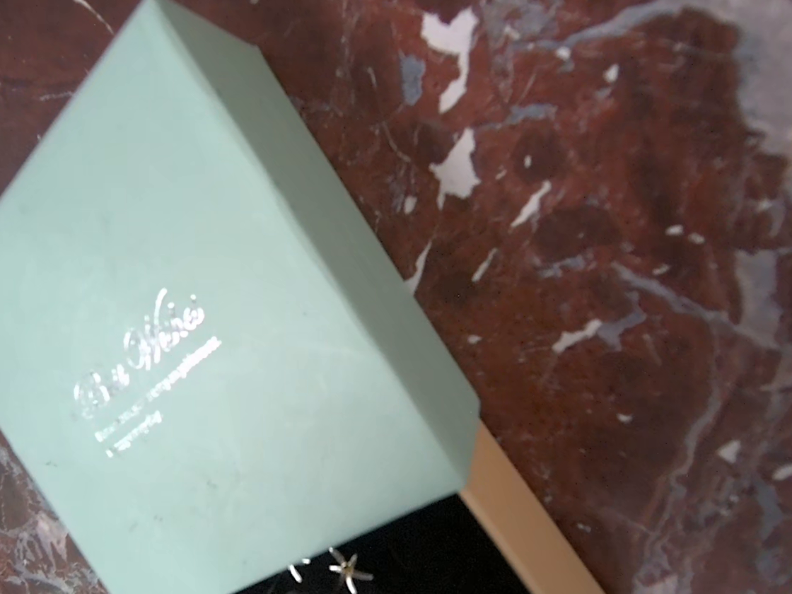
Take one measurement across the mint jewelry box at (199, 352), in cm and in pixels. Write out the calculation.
Real size ≈ 8.9 cm
Endpoints: (54, 123), (324, 550)
Size in the image = sqrt((324 - 54)^2 + (550 - 123)^2) = 505 px
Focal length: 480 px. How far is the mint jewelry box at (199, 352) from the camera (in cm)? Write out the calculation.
Depth = focal length * real size / size in the image = 480 * 8.9 / 505 = 8.5 cm
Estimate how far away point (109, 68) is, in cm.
8.1
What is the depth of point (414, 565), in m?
0.104
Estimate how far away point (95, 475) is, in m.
0.106
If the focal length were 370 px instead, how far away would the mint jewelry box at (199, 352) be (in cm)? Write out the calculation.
Depth = focal length * real size / size in the image = 370 * 8.9 / 505 = 6.5 cm
